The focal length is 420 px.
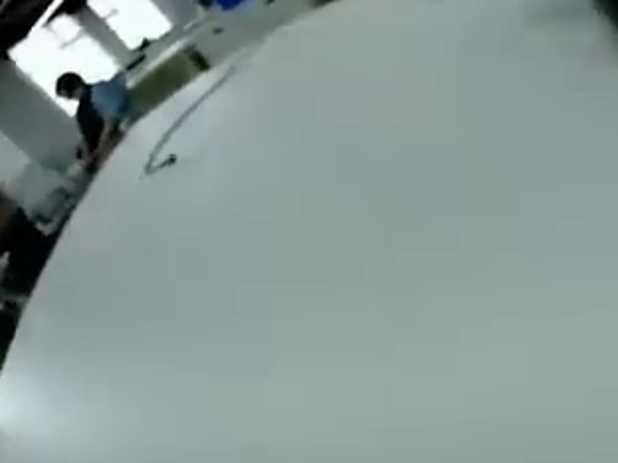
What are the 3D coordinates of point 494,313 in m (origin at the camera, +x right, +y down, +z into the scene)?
(0.093, 0.039, 0.194)

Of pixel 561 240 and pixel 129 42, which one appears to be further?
pixel 129 42

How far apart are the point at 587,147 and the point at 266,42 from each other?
34.24 inches

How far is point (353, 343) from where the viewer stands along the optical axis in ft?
0.76

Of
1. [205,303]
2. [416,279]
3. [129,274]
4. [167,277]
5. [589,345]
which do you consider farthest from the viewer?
[129,274]

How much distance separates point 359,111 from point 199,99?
58.7cm

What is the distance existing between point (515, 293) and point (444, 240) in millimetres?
61

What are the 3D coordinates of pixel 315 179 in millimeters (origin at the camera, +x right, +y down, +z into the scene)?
(5, -47, 371)

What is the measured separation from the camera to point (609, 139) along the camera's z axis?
0.754ft

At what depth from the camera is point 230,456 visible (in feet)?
0.74

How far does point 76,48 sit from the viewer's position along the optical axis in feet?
13.02

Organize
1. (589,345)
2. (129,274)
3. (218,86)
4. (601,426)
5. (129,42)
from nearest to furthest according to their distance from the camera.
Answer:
(601,426)
(589,345)
(129,274)
(218,86)
(129,42)

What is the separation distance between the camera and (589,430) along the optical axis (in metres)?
0.13

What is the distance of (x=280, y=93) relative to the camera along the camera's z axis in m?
0.59

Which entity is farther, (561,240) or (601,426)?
(561,240)

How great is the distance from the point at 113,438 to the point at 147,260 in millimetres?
222

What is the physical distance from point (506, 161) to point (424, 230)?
7.9 centimetres

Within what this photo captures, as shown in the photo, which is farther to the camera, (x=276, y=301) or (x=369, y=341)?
(x=276, y=301)

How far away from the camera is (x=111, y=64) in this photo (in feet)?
14.23

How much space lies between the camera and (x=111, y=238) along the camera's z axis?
624 mm

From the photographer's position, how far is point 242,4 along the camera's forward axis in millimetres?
2307

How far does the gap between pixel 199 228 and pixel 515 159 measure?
0.32m

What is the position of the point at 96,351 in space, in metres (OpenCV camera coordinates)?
(-0.246, 0.119, 0.421)
